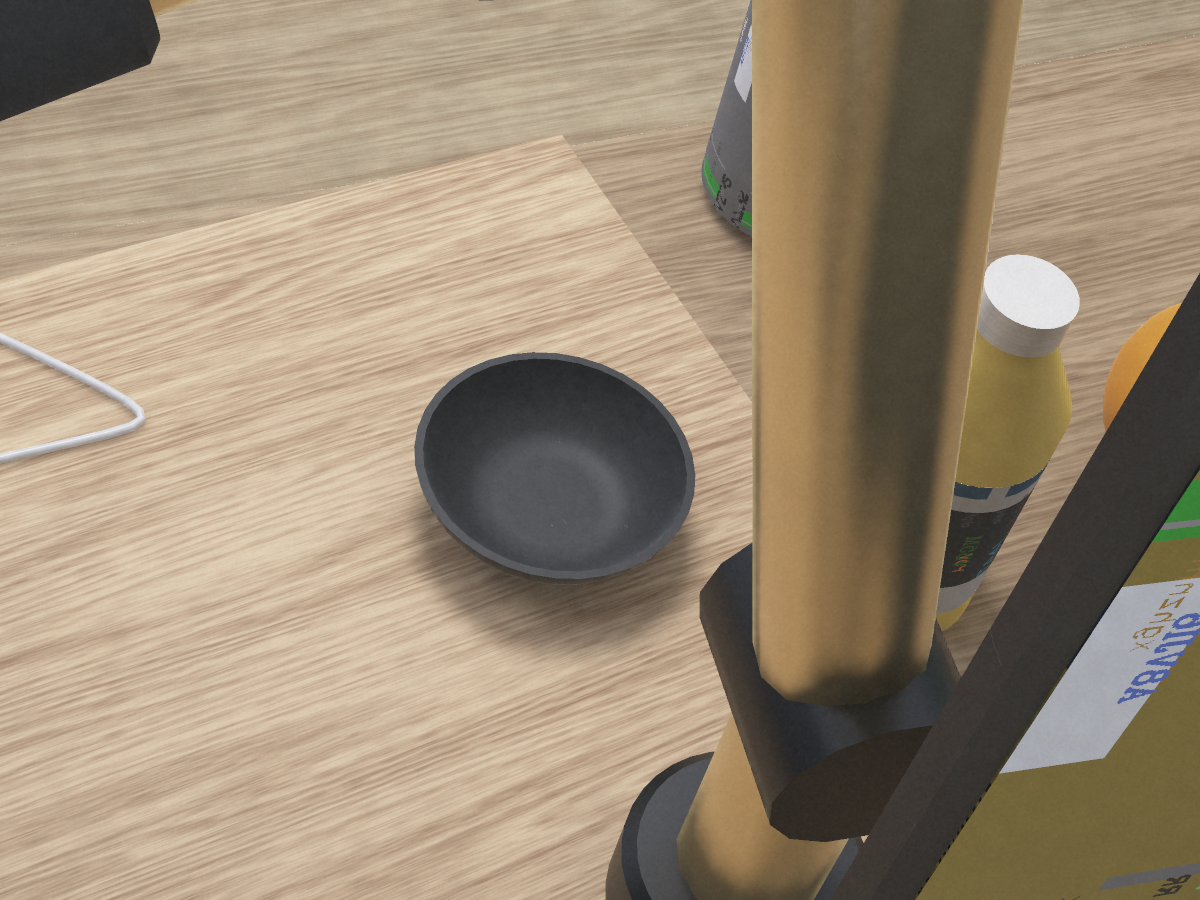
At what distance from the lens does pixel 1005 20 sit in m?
0.331

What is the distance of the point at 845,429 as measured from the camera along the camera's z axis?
0.411 m

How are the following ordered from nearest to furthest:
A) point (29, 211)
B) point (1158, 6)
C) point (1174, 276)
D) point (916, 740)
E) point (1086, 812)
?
point (1086, 812), point (916, 740), point (1174, 276), point (29, 211), point (1158, 6)

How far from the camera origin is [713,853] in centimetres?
58.8

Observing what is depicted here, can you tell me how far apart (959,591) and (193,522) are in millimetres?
260

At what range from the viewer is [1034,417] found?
2.100 feet

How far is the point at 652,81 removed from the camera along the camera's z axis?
6.187 feet

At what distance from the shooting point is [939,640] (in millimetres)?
530

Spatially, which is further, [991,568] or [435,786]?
[991,568]

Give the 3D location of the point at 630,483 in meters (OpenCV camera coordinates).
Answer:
(0.011, 0.012, 0.735)

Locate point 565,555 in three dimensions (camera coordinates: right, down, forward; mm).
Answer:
(-12, 36, 714)

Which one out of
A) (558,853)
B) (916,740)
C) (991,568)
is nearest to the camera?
(916,740)

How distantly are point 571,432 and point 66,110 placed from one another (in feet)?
3.662

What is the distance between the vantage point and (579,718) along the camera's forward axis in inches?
26.76

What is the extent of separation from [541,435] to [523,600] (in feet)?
0.224

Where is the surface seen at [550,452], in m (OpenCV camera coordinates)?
(-0.018, 0.001, 0.741)

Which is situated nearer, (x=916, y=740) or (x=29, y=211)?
(x=916, y=740)

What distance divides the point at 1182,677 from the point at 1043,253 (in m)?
0.566

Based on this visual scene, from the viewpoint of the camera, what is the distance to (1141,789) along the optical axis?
13.48 inches

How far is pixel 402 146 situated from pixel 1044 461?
1.192 meters

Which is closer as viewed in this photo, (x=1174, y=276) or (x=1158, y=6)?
(x=1174, y=276)

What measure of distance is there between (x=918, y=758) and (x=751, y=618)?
201mm

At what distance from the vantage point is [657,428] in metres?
0.733
